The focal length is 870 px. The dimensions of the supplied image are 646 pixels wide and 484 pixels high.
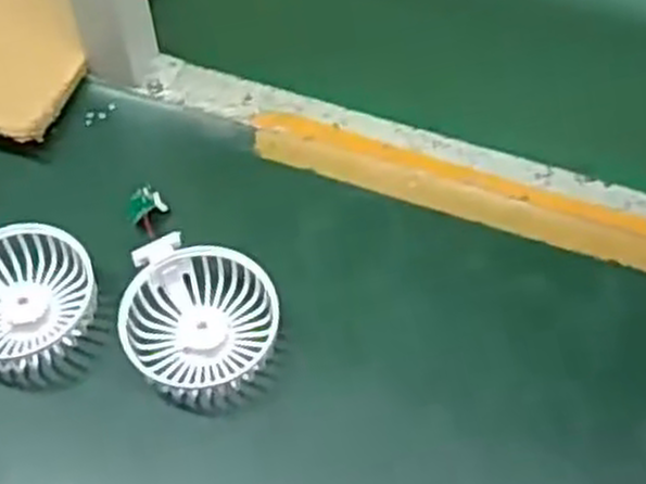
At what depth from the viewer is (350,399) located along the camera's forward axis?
1.634 ft

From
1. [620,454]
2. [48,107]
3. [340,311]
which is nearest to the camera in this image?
[620,454]

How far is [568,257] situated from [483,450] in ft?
0.458

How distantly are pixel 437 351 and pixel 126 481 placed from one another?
0.190 metres

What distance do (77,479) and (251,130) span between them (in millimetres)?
256

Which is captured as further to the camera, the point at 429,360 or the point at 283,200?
the point at 283,200

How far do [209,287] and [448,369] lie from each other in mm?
150

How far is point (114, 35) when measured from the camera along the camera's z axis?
58.0cm

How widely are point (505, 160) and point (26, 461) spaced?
1.155ft

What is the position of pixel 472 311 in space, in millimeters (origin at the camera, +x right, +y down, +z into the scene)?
(89, 42, 517)

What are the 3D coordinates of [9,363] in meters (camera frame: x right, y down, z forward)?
(-0.182, 0.070, 0.500)

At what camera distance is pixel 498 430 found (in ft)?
1.579

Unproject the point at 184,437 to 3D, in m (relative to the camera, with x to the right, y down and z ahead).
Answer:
(-0.079, 0.112, 0.492)

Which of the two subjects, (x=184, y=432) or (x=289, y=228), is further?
(x=289, y=228)

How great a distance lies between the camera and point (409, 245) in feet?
1.782

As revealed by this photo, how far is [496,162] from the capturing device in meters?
0.578

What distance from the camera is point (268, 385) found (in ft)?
1.655

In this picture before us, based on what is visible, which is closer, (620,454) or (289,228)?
(620,454)

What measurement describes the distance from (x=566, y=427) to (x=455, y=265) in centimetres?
11.6

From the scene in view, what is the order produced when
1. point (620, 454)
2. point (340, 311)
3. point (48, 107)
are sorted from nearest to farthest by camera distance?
point (620, 454), point (340, 311), point (48, 107)

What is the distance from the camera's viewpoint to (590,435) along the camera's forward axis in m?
0.477

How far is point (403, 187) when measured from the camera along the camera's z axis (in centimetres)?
56.6

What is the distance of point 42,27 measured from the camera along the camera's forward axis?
63.2 centimetres
